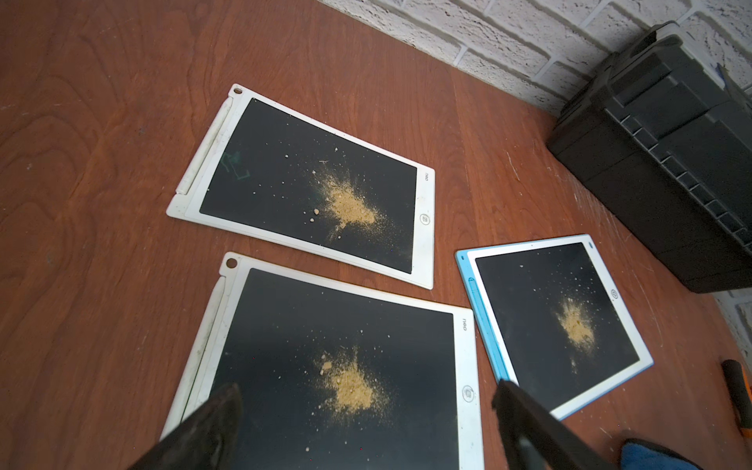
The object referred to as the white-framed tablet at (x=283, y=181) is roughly 252 mm long.
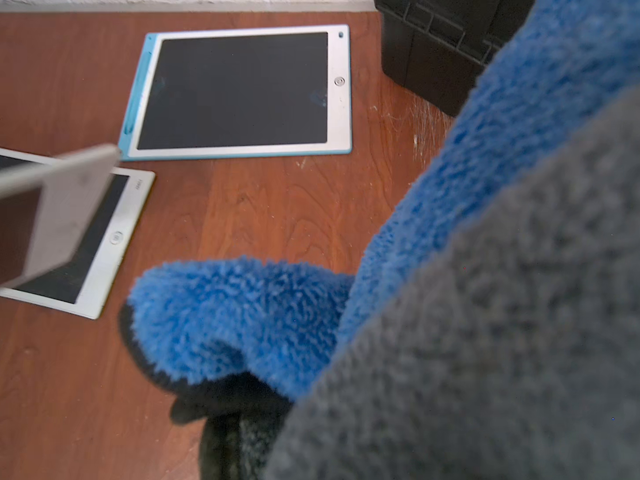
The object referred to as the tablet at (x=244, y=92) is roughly 276 mm long.
